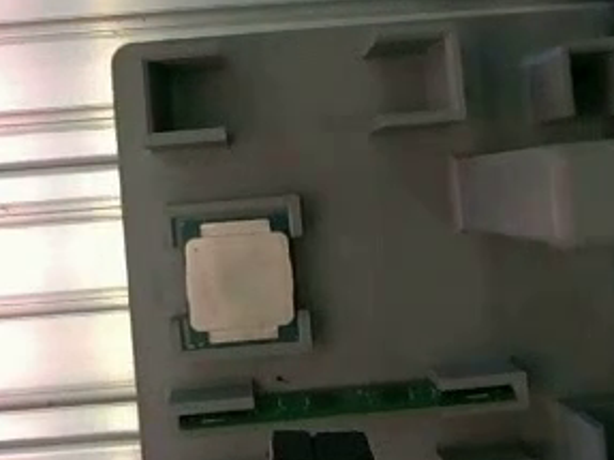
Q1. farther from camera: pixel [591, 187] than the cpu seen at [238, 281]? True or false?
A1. False.

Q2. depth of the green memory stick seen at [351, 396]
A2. The depth is 365mm.

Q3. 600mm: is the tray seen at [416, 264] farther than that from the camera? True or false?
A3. False.

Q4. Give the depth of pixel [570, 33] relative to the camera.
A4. Roughly 369mm from the viewpoint.

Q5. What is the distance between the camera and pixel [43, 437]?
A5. It's about 370mm away.

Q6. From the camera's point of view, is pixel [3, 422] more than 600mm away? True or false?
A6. False.

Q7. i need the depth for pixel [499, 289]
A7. Approximately 375mm.

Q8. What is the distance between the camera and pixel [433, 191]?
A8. 369mm.

